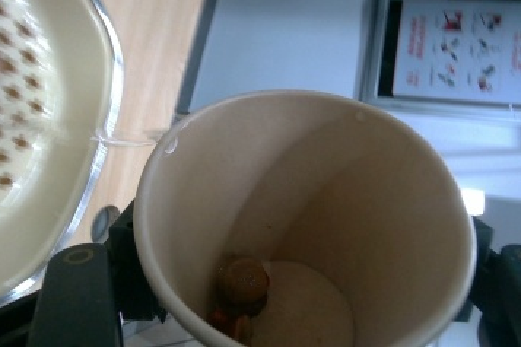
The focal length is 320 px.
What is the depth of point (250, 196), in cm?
12.3
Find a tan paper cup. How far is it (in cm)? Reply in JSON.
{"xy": [307, 222], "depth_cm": 13.6}
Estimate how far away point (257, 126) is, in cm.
10.0
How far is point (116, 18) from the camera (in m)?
0.332
